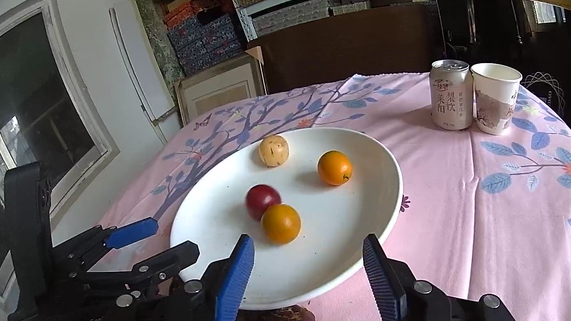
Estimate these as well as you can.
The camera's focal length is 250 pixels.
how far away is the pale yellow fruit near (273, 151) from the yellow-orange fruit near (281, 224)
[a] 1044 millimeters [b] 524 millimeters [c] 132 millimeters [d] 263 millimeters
c
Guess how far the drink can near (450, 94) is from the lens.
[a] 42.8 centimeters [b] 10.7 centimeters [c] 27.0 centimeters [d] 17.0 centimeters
c
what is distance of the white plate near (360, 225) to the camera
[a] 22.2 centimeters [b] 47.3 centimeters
a
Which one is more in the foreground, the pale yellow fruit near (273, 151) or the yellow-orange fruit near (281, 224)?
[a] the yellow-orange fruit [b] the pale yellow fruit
a
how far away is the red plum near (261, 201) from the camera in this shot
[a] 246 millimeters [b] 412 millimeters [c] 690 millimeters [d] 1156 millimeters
a
